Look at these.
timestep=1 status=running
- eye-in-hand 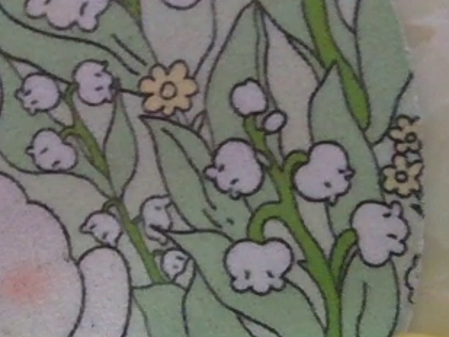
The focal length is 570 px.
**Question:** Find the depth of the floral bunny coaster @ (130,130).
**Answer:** ~90 mm.

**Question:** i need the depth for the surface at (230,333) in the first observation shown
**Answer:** ~96 mm.

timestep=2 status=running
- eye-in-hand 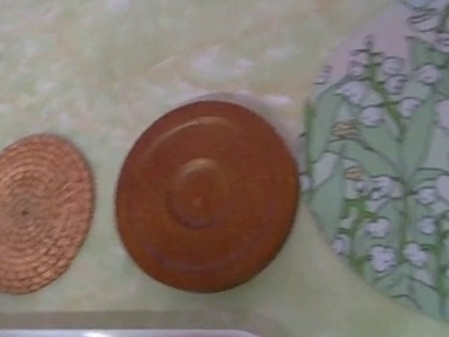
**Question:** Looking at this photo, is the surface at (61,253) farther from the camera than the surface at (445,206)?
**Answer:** Yes.

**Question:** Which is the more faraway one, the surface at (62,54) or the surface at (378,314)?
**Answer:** The surface at (62,54).

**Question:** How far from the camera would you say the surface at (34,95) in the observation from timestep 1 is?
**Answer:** ~88 mm.

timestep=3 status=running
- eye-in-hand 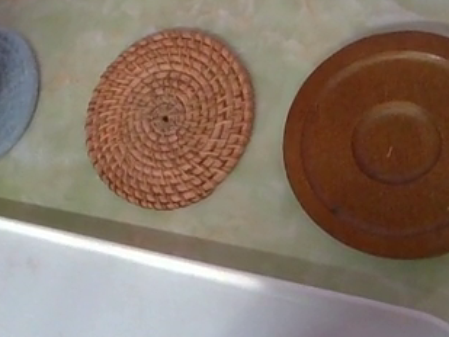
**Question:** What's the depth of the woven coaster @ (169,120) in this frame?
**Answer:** ~328 mm.

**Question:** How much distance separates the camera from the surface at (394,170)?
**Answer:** ~280 mm.

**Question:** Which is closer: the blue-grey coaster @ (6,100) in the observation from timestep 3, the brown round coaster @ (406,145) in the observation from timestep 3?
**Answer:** The brown round coaster.

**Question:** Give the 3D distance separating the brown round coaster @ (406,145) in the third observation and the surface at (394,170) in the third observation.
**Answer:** ~13 mm.

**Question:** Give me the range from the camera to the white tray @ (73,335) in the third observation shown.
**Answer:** ~329 mm.

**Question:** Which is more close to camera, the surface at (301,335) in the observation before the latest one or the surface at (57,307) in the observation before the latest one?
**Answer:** The surface at (301,335) in the observation before the latest one.

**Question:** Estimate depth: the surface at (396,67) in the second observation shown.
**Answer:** ~311 mm.

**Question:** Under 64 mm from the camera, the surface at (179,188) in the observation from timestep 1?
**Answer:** No.

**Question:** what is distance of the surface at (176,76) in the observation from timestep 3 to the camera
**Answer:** ~331 mm.

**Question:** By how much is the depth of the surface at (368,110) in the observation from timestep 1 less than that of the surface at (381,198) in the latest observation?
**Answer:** 185 mm.

